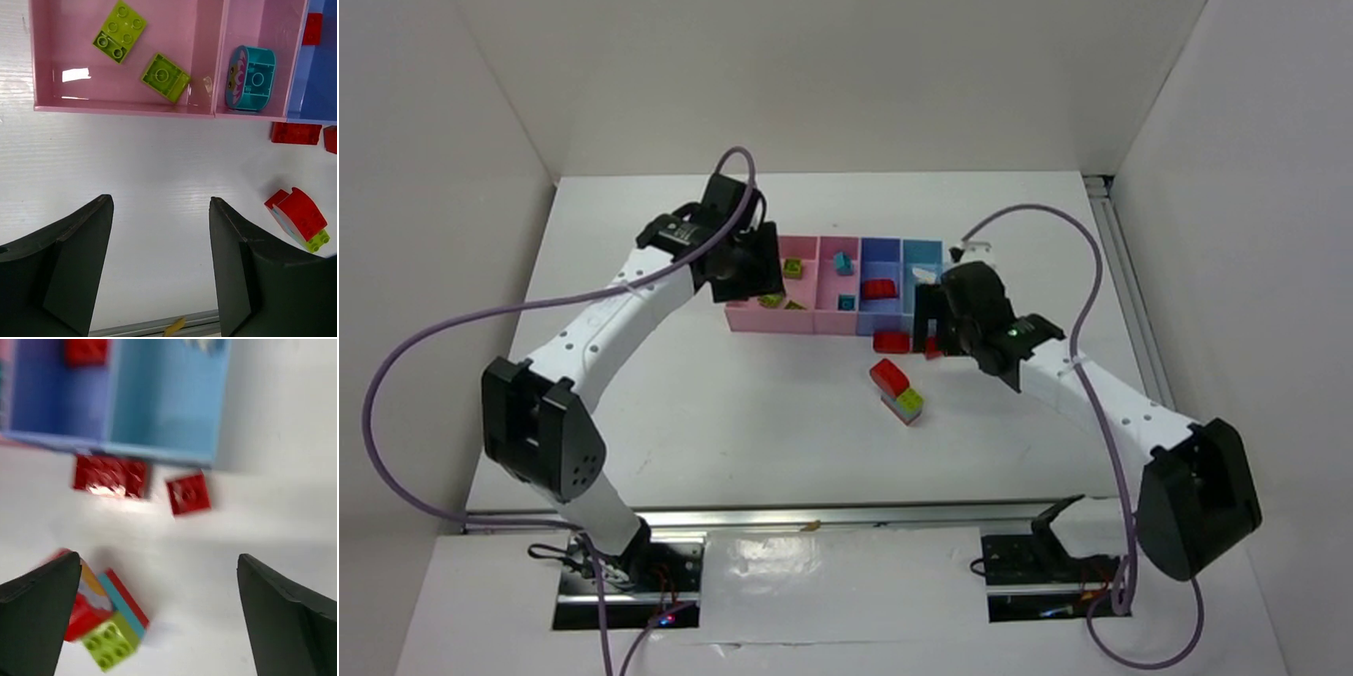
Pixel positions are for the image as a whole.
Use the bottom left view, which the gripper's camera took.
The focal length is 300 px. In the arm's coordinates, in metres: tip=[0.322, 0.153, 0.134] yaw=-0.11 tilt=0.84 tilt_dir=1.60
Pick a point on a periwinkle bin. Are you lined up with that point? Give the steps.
Periwinkle bin: at (46, 394)
Spot straight below the gripper: (185, 537)
Offset right in the image ≈ -0.110 m
Offset up in the image ≈ 0.120 m
Image right, in the arm's axes = (cos(yaw), sin(yaw)) = (cos(-0.11), sin(-0.11)) = (0.994, -0.110)
Image up, in the arm's axes = (-sin(yaw), cos(yaw)) = (0.110, 0.994)
Move = offset right × image right + offset up × image up = -0.110 × (0.994, -0.110) + 0.120 × (0.110, 0.994) = (-0.096, 0.131) m
New position = tip + move = (0.322, 0.153) + (-0.096, 0.131) = (0.226, 0.284) m
Length of the move = √((-0.096)² + 0.131²) = 0.162 m
Lined up (within 0.02 m)? 0.162 ≥ 0.02, so no
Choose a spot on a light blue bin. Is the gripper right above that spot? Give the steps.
Light blue bin: at (167, 401)
Spot straight below the gripper: (185, 537)
Offset right in the image ≈ -0.014 m
Offset up in the image ≈ 0.119 m
Image right, in the arm's axes = (cos(yaw), sin(yaw)) = (cos(-0.11), sin(-0.11)) = (0.994, -0.110)
Image up, in the arm's axes = (-sin(yaw), cos(yaw)) = (0.110, 0.994)
Move = offset right × image right + offset up × image up = -0.014 × (0.994, -0.110) + 0.119 × (0.110, 0.994) = (-0.001, 0.120) m
New position = tip + move = (0.322, 0.153) + (-0.001, 0.120) = (0.321, 0.273) m
Length of the move = √((-0.001)² + 0.120²) = 0.120 m
Lined up (within 0.02 m)? 0.120 ≥ 0.02, so no
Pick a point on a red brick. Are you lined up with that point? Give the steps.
Red brick: at (87, 351)
Spot straight below the gripper: (185, 537)
Offset right in the image ≈ -0.079 m
Offset up in the image ≈ 0.157 m
Image right, in the arm's axes = (cos(yaw), sin(yaw)) = (cos(-0.11), sin(-0.11)) = (0.994, -0.110)
Image up, in the arm's axes = (-sin(yaw), cos(yaw)) = (0.110, 0.994)
Move = offset right × image right + offset up × image up = -0.079 × (0.994, -0.110) + 0.157 × (0.110, 0.994) = (-0.061, 0.165) m
New position = tip + move = (0.322, 0.153) + (-0.061, 0.165) = (0.261, 0.318) m
Length of the move = √((-0.061)² + 0.165²) = 0.176 m
Lined up (within 0.02 m)? 0.176 ≥ 0.02, so no
